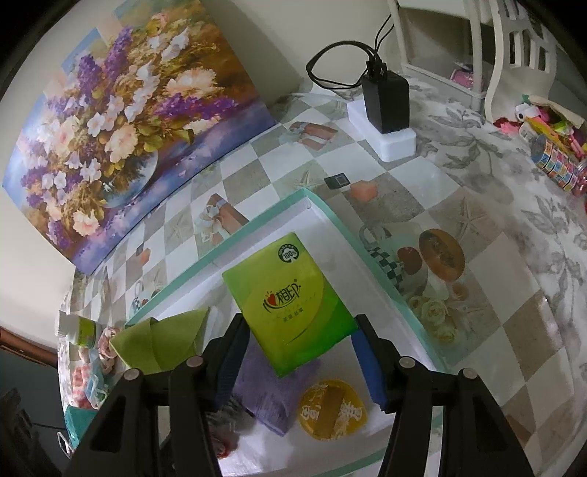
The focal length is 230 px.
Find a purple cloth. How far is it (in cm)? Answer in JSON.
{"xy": [272, 398], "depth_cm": 15.0}
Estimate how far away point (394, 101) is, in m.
0.171
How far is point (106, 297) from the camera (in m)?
0.327
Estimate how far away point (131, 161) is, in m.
0.291
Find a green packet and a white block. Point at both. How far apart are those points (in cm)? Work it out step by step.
Green packet: at (292, 310), depth ≈ 10.6 cm
White block: at (392, 146), depth ≈ 21.3 cm
Difference in the image plane ≈ 18.4 cm
Depth difference = 21.3 - 10.6 = 10.7 cm
Straight-line distance = √(difference in the image plane² + depth difference²) = √(18.4² + 10.7²) = 21.3 cm
